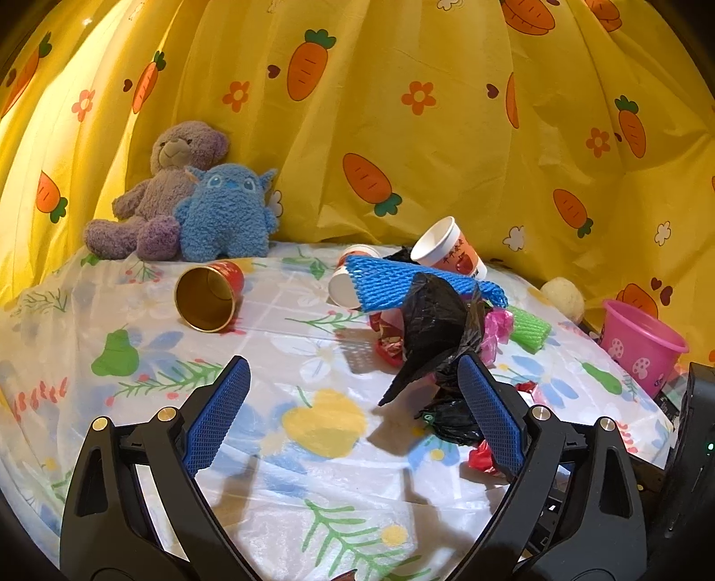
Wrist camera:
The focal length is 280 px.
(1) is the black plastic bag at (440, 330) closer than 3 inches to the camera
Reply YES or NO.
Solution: NO
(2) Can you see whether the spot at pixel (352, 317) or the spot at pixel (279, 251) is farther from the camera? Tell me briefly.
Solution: The spot at pixel (279, 251), I'd say.
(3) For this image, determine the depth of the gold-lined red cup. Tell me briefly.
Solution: 11.2 inches or so.
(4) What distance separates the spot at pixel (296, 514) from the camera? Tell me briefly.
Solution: Roughly 4.4 inches.
